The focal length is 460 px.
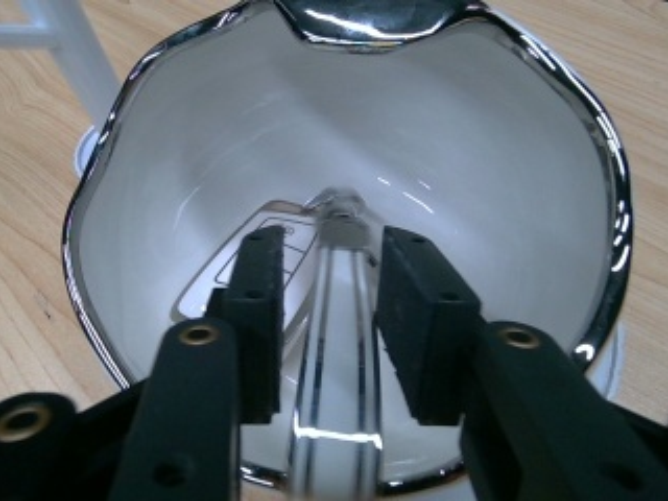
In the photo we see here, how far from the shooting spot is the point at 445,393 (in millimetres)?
79

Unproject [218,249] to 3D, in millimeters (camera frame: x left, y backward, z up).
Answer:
(42, -159, 0)

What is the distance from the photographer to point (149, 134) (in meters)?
0.128

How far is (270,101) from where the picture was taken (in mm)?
145

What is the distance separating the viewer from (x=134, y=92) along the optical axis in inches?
4.63

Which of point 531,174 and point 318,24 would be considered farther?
point 531,174

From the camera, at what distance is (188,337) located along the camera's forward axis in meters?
0.069

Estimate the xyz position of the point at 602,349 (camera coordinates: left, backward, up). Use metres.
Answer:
(-0.049, -0.087, -0.018)

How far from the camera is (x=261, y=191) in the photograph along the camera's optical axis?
0.536 ft

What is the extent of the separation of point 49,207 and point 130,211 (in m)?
0.130

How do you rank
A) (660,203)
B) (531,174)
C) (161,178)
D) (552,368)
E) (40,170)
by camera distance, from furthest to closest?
(40,170), (660,203), (161,178), (531,174), (552,368)

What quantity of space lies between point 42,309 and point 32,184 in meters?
0.079

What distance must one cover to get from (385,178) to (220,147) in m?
0.058

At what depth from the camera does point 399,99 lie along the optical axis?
0.136 meters

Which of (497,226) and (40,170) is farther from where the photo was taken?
(40,170)

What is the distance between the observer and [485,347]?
7.1 cm

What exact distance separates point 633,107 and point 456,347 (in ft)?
0.740
